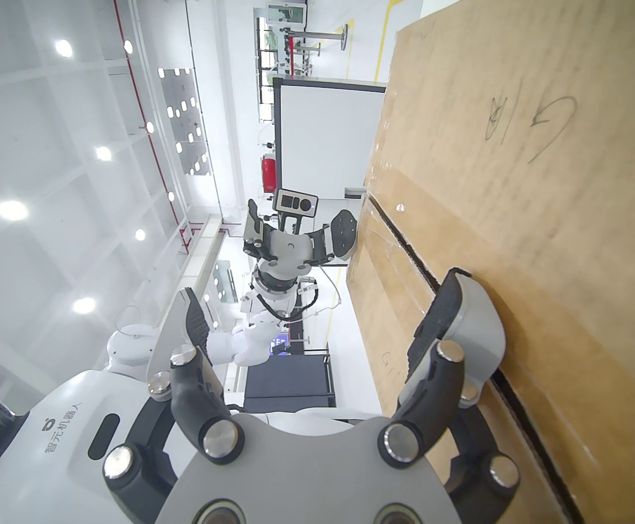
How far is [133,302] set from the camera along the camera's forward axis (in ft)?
14.88

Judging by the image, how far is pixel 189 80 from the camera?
15.075ft

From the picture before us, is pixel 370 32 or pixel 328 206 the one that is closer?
pixel 328 206

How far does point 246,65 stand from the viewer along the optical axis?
440.3 centimetres

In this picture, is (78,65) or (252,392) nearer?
(252,392)

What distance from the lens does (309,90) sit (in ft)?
2.23

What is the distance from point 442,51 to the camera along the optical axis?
5.01 inches

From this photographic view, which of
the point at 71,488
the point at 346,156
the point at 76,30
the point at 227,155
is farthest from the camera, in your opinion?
the point at 227,155

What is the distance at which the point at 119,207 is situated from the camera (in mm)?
4255

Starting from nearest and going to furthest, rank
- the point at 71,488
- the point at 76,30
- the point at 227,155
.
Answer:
1. the point at 71,488
2. the point at 76,30
3. the point at 227,155

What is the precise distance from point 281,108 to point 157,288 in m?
5.60

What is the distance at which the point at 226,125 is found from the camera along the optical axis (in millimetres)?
5093

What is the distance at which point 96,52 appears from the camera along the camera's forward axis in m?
3.52

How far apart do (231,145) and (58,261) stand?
3.82 metres

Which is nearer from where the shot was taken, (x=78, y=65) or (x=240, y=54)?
(x=78, y=65)

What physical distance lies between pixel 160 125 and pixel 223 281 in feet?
12.00

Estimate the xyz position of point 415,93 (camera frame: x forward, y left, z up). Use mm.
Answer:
(160, -69, 118)

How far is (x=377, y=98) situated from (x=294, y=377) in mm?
2087

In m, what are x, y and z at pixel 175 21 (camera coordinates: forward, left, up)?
(3.947, 2.535, 4.416)

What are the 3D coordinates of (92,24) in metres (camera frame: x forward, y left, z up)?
(3.322, 3.613, 3.924)

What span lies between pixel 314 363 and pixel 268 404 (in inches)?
19.58

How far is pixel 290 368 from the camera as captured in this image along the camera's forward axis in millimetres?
2164

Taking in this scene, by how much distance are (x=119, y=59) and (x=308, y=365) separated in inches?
240.30
